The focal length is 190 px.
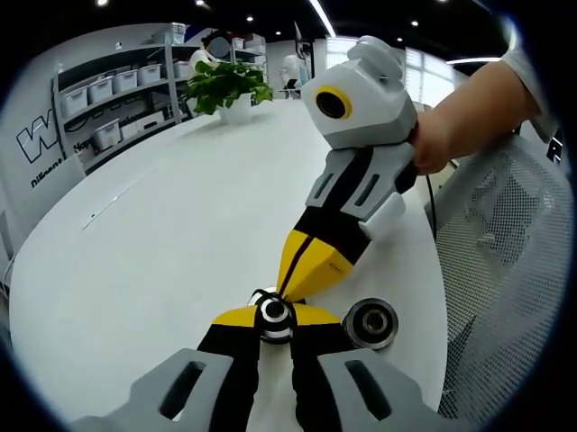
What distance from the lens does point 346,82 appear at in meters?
0.089

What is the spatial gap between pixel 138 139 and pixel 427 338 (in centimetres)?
267.1

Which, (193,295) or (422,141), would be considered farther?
(193,295)

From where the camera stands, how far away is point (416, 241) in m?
0.183

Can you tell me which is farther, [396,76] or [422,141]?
[422,141]

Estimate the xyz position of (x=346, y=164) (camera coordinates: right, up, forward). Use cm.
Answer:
(4.7, 4.3, 13.8)

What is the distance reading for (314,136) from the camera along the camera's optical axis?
0.475m

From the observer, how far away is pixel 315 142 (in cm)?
42.9

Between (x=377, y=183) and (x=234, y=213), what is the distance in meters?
0.174

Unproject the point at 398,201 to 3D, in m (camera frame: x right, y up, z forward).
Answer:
(0.065, 0.011, 0.096)

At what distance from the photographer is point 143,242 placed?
0.646ft

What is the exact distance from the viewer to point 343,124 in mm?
119

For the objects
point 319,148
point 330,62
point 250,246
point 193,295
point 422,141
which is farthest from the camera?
point 330,62

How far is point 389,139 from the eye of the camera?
0.348ft

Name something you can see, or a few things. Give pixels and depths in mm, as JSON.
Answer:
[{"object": "wheel", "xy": [273, 312], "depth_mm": 121}]

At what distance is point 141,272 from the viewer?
0.531ft

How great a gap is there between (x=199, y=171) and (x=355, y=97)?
0.323 m

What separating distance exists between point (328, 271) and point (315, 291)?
0.056 ft
